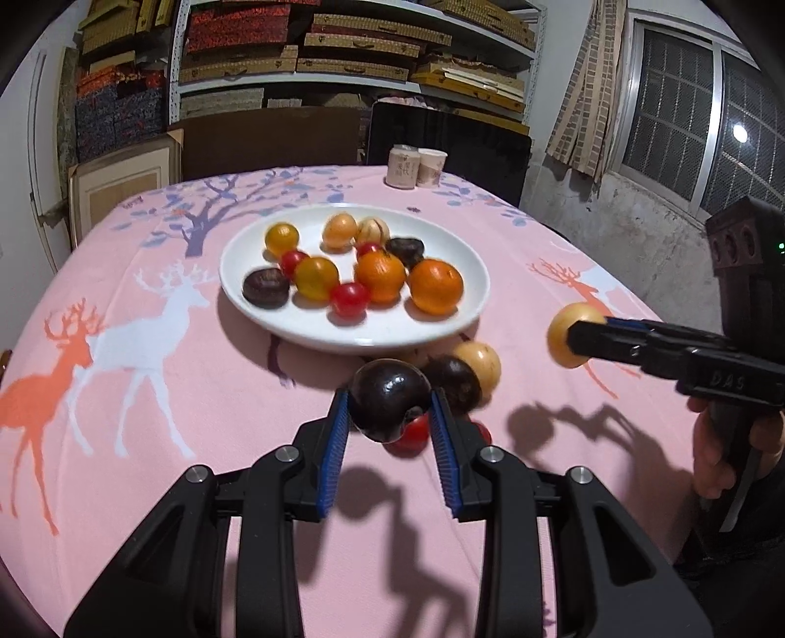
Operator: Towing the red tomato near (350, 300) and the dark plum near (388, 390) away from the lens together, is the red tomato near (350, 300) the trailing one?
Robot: no
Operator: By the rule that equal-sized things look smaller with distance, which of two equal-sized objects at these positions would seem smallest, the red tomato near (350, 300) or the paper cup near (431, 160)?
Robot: the paper cup
